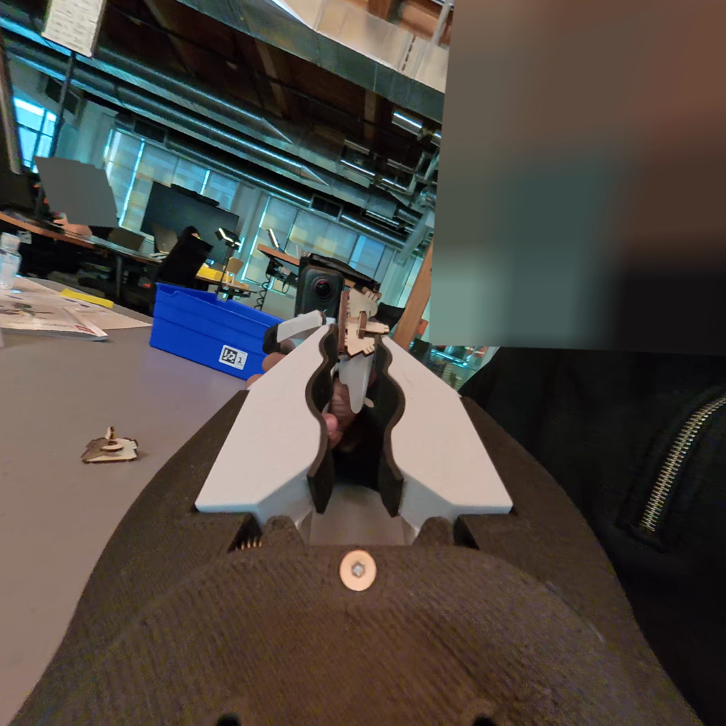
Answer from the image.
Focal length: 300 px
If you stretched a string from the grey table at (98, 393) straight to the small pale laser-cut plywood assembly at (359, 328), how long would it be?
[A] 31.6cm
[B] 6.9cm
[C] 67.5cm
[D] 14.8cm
A
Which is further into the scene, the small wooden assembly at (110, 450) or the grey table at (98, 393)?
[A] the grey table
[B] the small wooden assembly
A
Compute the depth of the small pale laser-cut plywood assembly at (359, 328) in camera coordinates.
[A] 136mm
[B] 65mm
A
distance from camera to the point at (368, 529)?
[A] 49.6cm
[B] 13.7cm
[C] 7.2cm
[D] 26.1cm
D
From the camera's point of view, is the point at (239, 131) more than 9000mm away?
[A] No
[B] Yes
A
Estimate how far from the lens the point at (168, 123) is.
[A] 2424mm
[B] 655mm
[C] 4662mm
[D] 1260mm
C
